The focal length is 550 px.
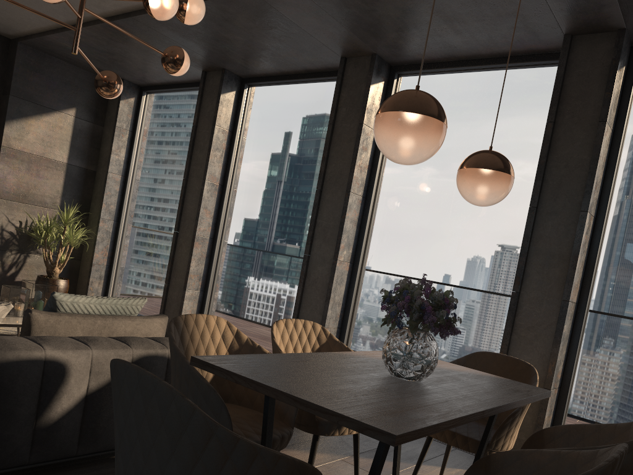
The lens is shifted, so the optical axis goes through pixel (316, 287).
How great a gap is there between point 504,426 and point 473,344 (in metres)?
1.75

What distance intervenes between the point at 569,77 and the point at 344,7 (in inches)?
65.5

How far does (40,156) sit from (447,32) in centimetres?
508

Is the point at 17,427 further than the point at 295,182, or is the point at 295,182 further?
the point at 295,182

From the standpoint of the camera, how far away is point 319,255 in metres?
4.92

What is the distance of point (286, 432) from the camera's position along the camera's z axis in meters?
2.17

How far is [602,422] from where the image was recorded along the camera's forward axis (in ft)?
12.2

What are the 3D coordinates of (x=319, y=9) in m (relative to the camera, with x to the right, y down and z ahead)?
(0.02, -2.08, 4.08)

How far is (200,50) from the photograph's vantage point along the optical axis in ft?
17.8

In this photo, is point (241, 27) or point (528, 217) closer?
point (528, 217)

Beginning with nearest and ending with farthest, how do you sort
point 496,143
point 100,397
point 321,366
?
point 321,366 → point 100,397 → point 496,143

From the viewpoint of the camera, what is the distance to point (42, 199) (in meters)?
6.78

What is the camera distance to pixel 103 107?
7186 mm

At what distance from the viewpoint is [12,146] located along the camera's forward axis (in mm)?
6399

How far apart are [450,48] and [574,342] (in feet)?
8.01

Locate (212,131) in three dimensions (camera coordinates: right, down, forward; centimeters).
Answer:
(-112, -168, 588)

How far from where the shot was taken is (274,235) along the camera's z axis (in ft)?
18.5

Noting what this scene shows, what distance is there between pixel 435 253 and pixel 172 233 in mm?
3468

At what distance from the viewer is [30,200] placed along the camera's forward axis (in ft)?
21.9

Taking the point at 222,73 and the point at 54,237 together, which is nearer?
the point at 222,73

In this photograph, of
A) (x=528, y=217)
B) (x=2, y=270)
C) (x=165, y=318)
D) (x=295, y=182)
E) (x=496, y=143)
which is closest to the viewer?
(x=165, y=318)

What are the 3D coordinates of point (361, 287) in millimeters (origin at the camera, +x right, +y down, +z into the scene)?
(406, 3, 4944)

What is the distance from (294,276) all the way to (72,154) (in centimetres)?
365
